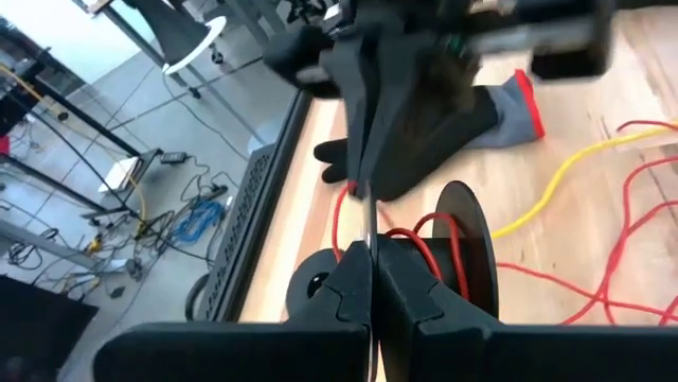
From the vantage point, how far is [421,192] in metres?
0.32

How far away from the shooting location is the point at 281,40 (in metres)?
0.22

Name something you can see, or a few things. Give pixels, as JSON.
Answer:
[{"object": "red-orange cord", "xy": [458, 250]}]

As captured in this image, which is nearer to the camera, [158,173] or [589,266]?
[589,266]

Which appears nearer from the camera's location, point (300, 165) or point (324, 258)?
point (324, 258)

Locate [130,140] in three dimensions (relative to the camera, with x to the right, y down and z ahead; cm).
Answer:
(-205.8, -52.3, 332.3)

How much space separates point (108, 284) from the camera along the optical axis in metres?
2.06

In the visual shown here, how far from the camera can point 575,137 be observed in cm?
26.9

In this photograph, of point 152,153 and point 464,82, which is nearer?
point 464,82

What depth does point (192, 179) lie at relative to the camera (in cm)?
227.9

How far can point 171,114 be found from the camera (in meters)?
3.29

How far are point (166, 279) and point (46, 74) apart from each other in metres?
1.48

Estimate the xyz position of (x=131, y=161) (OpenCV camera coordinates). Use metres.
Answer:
(-1.551, -0.240, 2.518)

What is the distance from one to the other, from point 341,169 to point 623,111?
9.65 inches

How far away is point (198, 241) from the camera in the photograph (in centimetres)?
183.0

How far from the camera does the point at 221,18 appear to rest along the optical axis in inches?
66.31

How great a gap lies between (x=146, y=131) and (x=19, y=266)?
1726mm

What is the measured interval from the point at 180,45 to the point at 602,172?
1.75m
